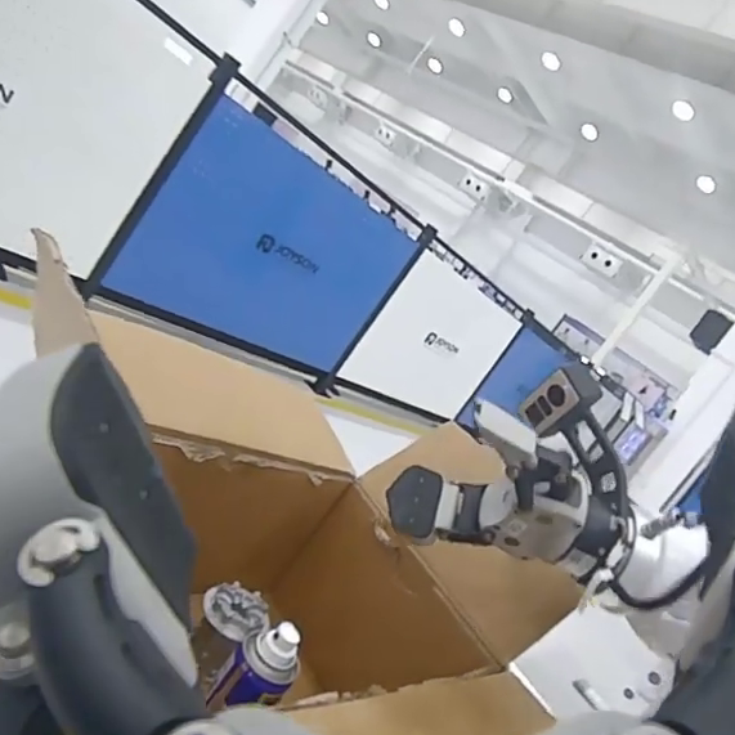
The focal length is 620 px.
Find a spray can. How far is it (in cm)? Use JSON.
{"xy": [260, 673], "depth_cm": 38.7}
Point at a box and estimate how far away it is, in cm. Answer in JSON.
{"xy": [420, 627], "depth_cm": 51.9}
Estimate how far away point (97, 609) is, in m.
0.069
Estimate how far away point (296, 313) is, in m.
3.254
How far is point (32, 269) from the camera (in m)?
2.275
